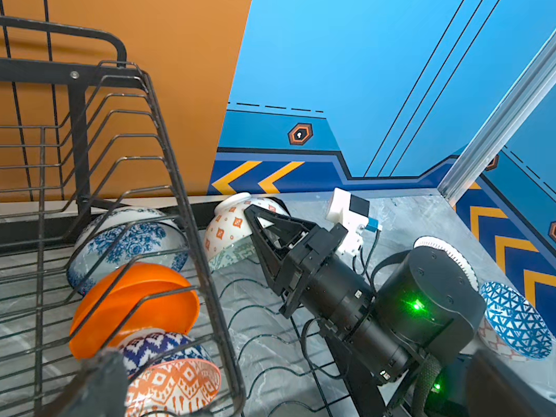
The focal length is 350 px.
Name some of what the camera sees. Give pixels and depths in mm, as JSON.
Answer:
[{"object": "orange-white geometric bowl", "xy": [174, 378], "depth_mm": 295}, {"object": "blue-white floral bowl", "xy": [126, 243], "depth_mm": 361}, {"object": "plain orange bowl", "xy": [131, 298], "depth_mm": 328}]

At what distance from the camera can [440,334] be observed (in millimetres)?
266

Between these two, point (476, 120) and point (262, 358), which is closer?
point (262, 358)

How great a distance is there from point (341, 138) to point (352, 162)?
0.247 feet

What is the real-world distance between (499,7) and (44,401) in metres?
0.752

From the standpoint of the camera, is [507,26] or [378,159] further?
[378,159]

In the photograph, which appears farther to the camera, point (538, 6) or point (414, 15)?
point (538, 6)

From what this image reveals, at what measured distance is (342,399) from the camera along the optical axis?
0.409m

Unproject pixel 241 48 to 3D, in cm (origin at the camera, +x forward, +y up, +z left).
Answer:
(43.6, 19.3, 4.6)

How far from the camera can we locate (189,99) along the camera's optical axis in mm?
466

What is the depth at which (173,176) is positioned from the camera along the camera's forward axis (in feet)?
0.767

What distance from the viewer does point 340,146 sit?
633mm

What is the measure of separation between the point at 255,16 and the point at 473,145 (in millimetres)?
590

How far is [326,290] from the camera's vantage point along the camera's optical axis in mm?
334

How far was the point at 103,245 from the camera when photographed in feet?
1.173

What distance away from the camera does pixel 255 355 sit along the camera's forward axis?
0.417 metres

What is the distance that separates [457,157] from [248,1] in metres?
0.609

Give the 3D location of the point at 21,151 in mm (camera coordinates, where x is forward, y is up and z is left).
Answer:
(449, 69, 315)
